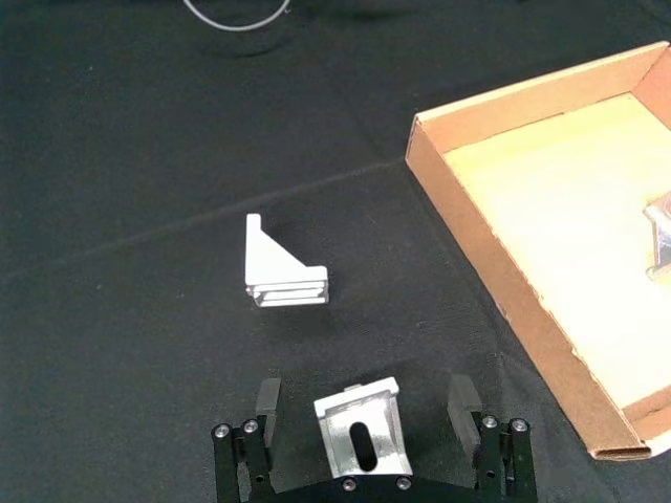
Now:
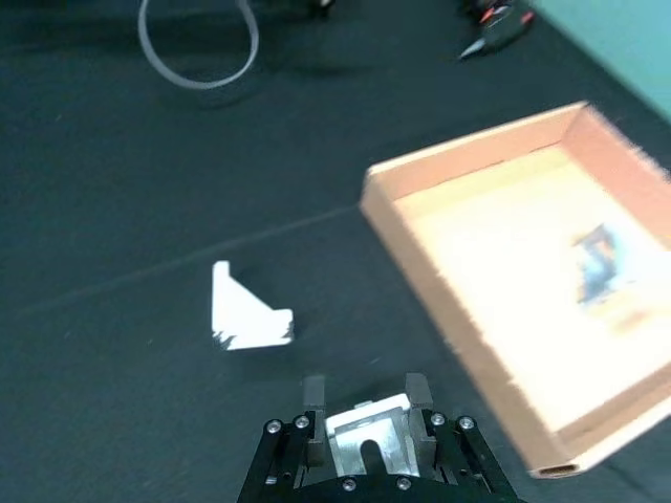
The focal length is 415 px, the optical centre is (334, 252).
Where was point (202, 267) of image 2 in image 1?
[236, 220]
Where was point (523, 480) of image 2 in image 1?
[577, 460]
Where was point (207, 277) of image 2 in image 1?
[240, 230]
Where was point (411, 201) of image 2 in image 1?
[460, 155]
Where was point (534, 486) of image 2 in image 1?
[590, 468]
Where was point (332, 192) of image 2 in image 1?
[373, 144]
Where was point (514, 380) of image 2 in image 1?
[574, 350]
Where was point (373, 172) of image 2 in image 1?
[420, 120]
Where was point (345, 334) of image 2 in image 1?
[384, 296]
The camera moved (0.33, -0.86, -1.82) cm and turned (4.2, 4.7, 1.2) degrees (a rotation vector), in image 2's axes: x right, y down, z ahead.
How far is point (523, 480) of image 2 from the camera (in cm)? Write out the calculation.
Same point in image 1: (577, 460)
Lens distortion: small
Corrected for the turn = (577, 460) rotated by (-4.2, -4.7, -1.2) degrees = (546, 484)
Disparity in x = 546 - 523 = 23 px
Pixels from centre = 546 - 334 = 212 px
Depth = (focal length * move right - pixels from centre * move ahead) / disparity = (415 * 0.33 - 212 * (-1.82)) / 23 = (136.95 - (-385.84)) / 23 = 522.79 / 23 = 22.7 cm
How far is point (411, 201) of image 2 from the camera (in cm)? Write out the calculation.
Same point in image 1: (460, 155)
Lens distortion: small
Corrected for the turn = (460, 155) rotated by (-4.2, -4.7, -1.2) degrees = (420, 186)
Disparity in y = 186 - 201 = -15 px
Pixels from centre = 186 - 252 = -66 px
Depth = (focal length * move down - pixels from centre * move ahead) / disparity = (415 * (-0.86) - (-66) * (-1.82)) / (-15) = (-356.9 - 120.12) / (-15) = -477.02 / (-15) = 31.8 cm
